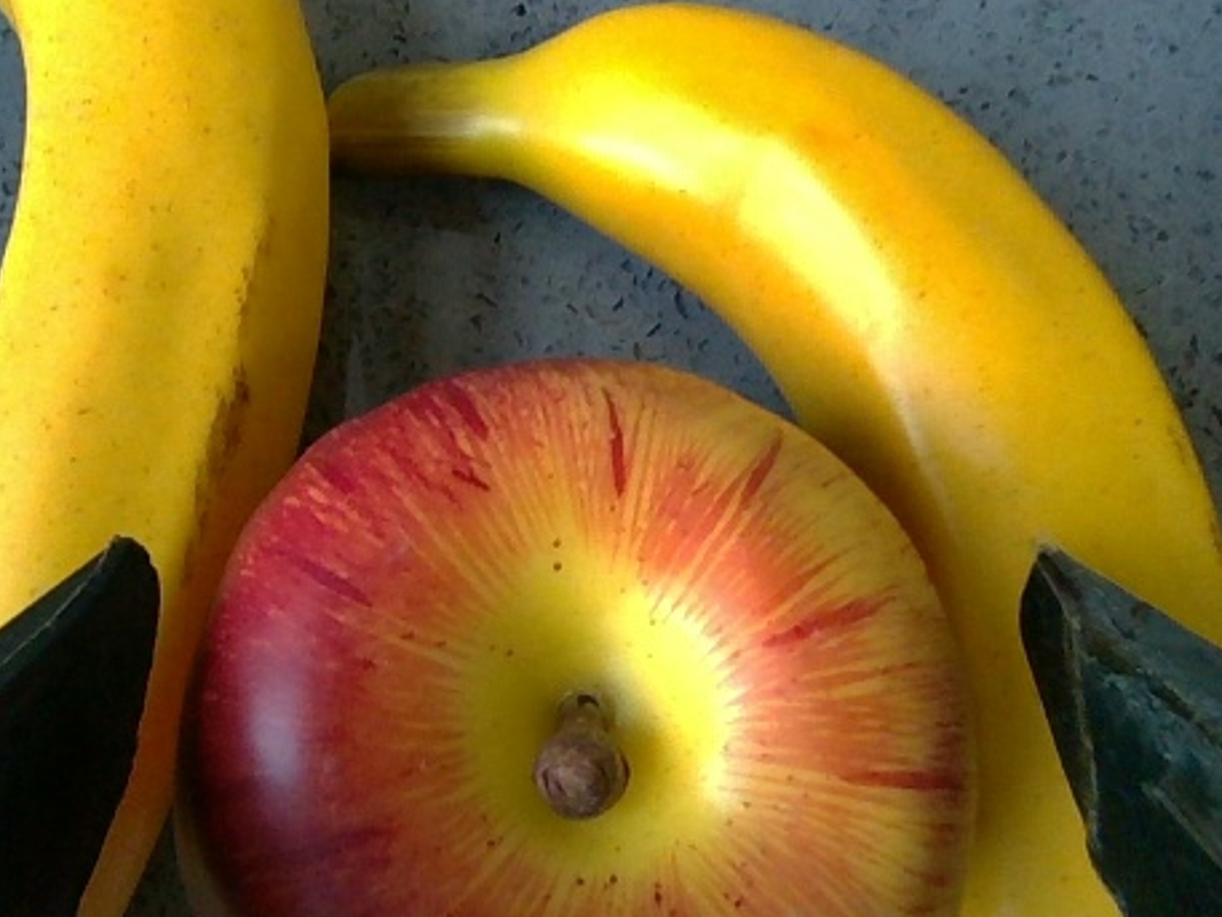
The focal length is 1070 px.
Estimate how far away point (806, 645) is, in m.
0.083
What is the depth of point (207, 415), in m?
0.122
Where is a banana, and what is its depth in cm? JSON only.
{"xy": [926, 314], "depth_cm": 12.6}
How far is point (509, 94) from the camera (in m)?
0.153
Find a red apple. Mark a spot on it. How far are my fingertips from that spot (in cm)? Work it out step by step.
Where the fingertips would meet: at (576, 579), depth ≈ 10.2 cm
Red apple: at (576, 685), depth ≈ 8.6 cm
Ahead = object depth − fingertip depth = 8.6 − 10.2 = -1.6 cm
Right of the fingertips ≈ -0.1 cm
Down from the fingertips ≈ 0.5 cm
Distance = √(ahead² + right² + down²) = √((-1.6)² + (-0.1)² + 0.5²) = 1.7 cm
